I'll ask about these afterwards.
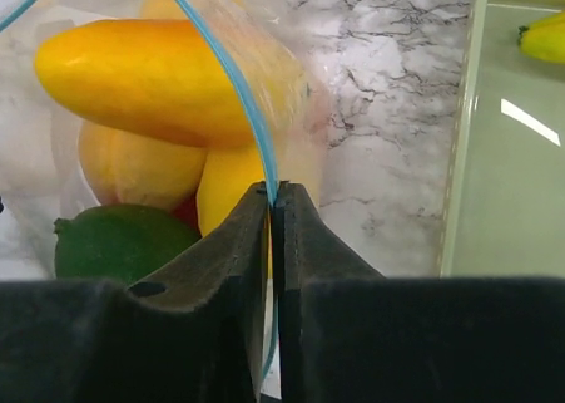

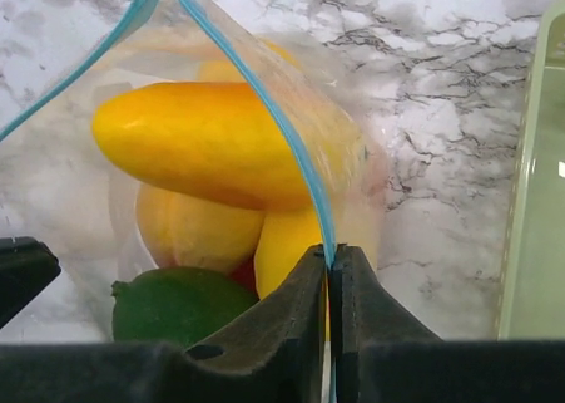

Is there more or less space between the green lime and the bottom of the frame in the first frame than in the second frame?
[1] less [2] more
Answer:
2
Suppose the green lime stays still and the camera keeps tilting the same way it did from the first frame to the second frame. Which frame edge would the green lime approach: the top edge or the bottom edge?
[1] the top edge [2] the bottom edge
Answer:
2
